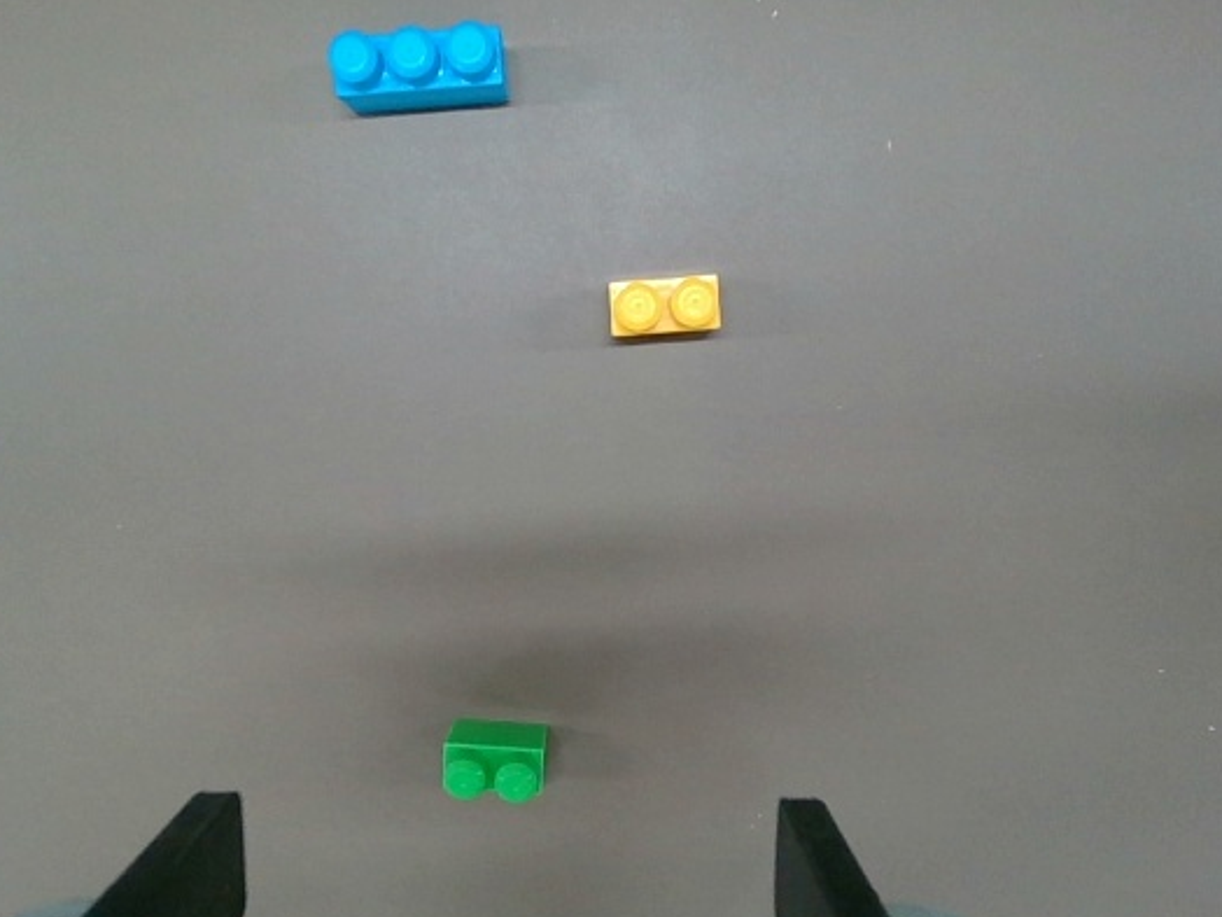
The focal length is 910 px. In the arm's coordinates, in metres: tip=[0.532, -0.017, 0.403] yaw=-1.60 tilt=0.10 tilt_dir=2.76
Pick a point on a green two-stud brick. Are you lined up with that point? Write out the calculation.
Green two-stud brick: at (488, 754)
Going straight down, the gripper lands at: (578, 454)
Offset right in the image ≈ -0.060 m
Offset up in the image ≈ -0.186 m
Image right, in the arm's axes = (cos(yaw), sin(yaw)) = (cos(-1.60), sin(-1.60)) = (-0.029, -1.000)
Image up, in the arm's axes = (-sin(yaw), cos(yaw)) = (1.000, -0.029)
Move = offset right × image right + offset up × image up = -0.060 × (-0.029, -1.000) + (-0.186) × (1.000, -0.029) = (-0.184, 0.065) m
Goal = tip + move = (0.532, -0.017) + (-0.184, 0.065) = (0.348, 0.048) m
Distance to move = √((-0.184)² + 0.065²) = 0.195 m
Lined up (within 0.02 m)? 0.195 ≥ 0.02, so no
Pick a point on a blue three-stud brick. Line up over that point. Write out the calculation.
Blue three-stud brick: at (411, 68)
Going straight down, the gripper lands at: (578, 454)
Offset right in the image ≈ -0.085 m
Offset up in the image ≈ 0.222 m
Image right, in the arm's axes = (cos(yaw), sin(yaw)) = (cos(-1.60), sin(-1.60)) = (-0.029, -1.000)
Image up, in the arm's axes = (-sin(yaw), cos(yaw)) = (1.000, -0.029)
Move = offset right × image right + offset up × image up = -0.085 × (-0.029, -1.000) + 0.222 × (1.000, -0.029) = (0.224, 0.079) m
Goal = tip + move = (0.532, -0.017) + (0.224, 0.079) = (0.756, 0.062) m
Distance to move = √(0.224² + 0.079²) = 0.238 m
Lined up already (within 0.02 m)? 0.238 ≥ 0.02, so no
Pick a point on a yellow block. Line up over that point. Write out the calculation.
Yellow block: at (649, 306)
Going straight down, the gripper lands at: (578, 454)
Offset right in the image ≈ 0.043 m
Offset up in the image ≈ 0.090 m
Image right, in the arm's axes = (cos(yaw), sin(yaw)) = (cos(-1.60), sin(-1.60)) = (-0.029, -1.000)
Image up, in the arm's axes = (-sin(yaw), cos(yaw)) = (1.000, -0.029)
Move = offset right × image right + offset up × image up = 0.043 × (-0.029, -1.000) + 0.090 × (1.000, -0.029) = (0.089, -0.046) m
Goal = tip + move = (0.532, -0.017) + (0.089, -0.046) = (0.621, -0.063) m
Distance to move = √(0.089² + (-0.046)²) = 0.100 m
Lined up already (within 0.02 m)? 0.100 ≥ 0.02, so no
